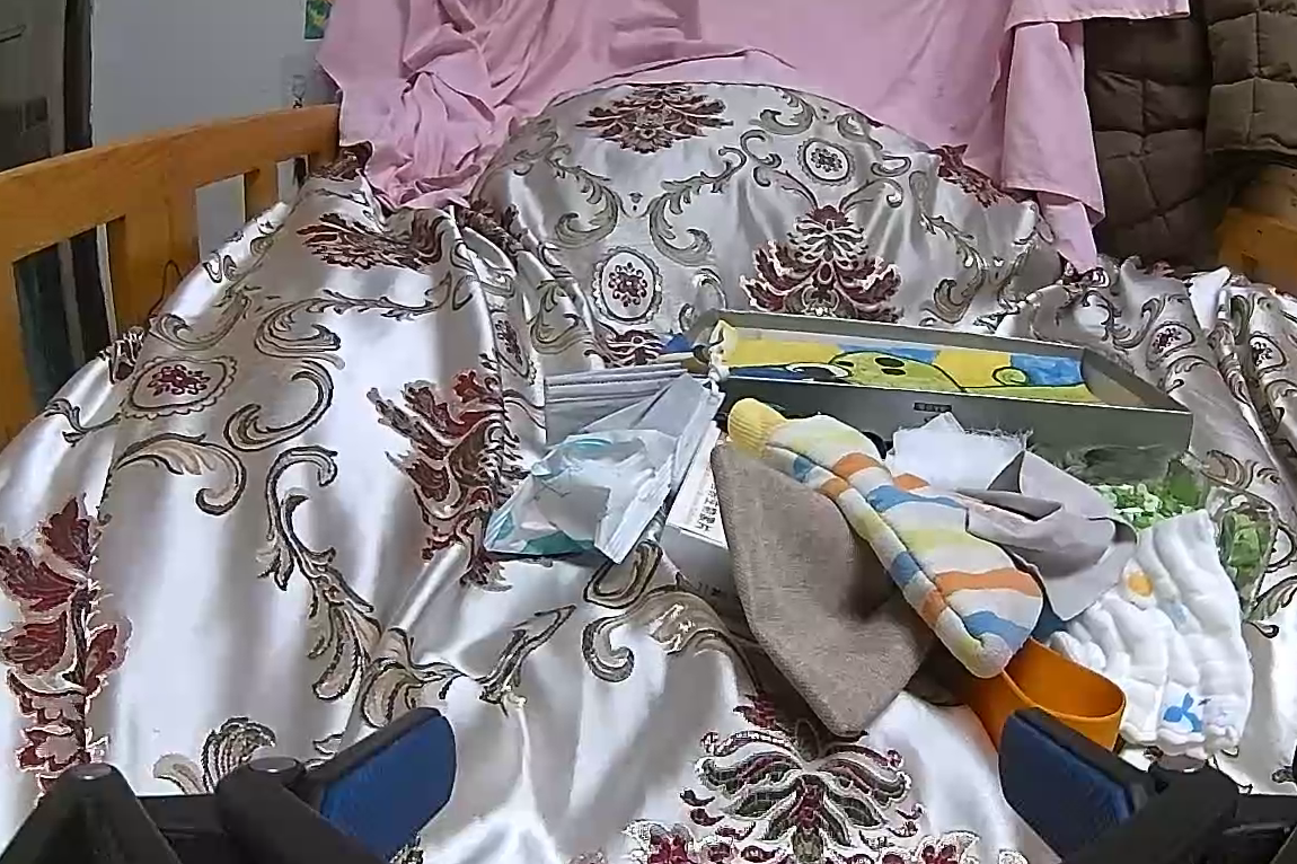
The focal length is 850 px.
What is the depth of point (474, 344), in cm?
45.9
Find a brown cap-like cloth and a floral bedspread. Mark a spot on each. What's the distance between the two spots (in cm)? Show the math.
Brown cap-like cloth: pixel (820, 602), depth ≈ 32.4 cm
Floral bedspread: pixel (225, 552), depth ≈ 28.3 cm
Offset across the image ≈ 23.0 cm
Depth offset = 32.4 - 28.3 = 4.1 cm
Straight-line distance = √(offset across the image² + depth offset²) = √(23.0² + 4.1²) = 23.4 cm
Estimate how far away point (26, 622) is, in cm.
22.3
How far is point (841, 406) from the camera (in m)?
0.509
